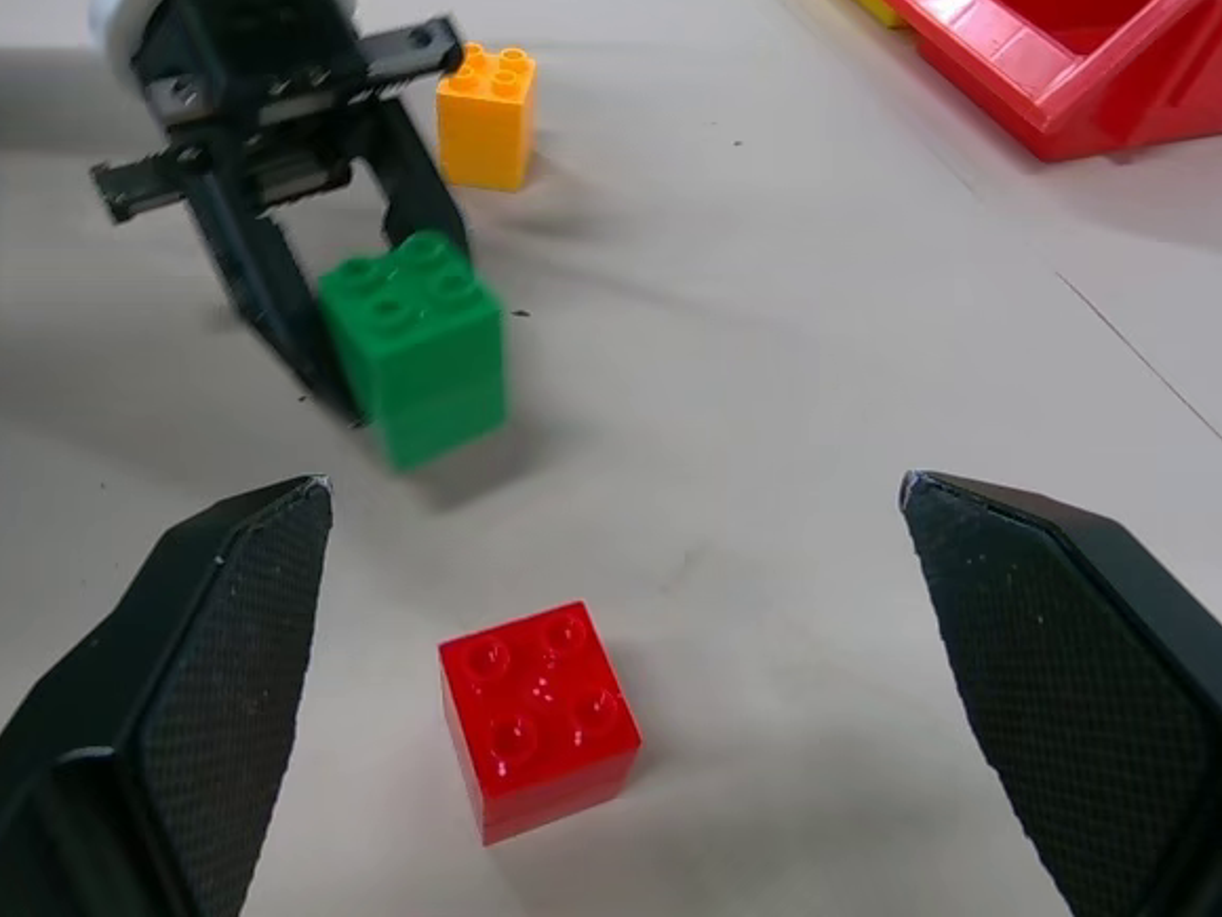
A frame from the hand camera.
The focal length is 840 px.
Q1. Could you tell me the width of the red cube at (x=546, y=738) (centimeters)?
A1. about 3.1 cm

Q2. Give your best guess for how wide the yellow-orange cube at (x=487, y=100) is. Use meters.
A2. about 0.031 m

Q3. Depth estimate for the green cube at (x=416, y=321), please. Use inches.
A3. about 6.9 in

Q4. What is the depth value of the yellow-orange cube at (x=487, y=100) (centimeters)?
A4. about 27.2 cm

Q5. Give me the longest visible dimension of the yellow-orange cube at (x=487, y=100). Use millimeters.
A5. about 45 mm

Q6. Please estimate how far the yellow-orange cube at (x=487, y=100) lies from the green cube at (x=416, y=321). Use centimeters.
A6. about 12.8 cm

